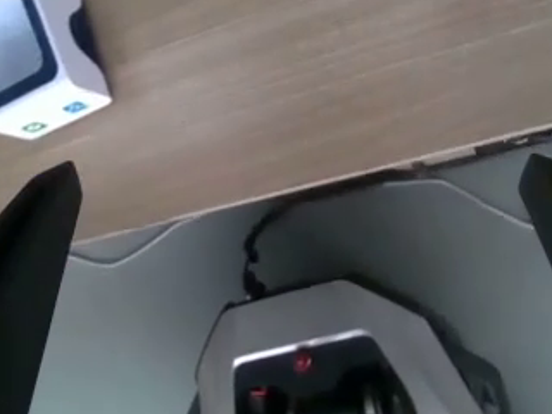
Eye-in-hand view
Question: Out of the spot at pixel (489,242) and the spot at pixel (130,280), which is closer in?
[A] the spot at pixel (489,242) [B] the spot at pixel (130,280)
Answer: A

Question: Out of the spot at pixel (125,264) and the spot at pixel (513,202), which is closer in?
[A] the spot at pixel (513,202) [B] the spot at pixel (125,264)
Answer: A

Question: The spot at pixel (164,280) closer than 30 in to the lens?
[A] No [B] Yes
Answer: A

Question: What's the camera's distance to the spot at pixel (478,209)?
[A] 41.7 in [B] 20.5 in
Answer: A

Question: Estimate the distance from the camera to the spot at pixel (385,187).
[A] 89.3 in [B] 43.9 in
Answer: B

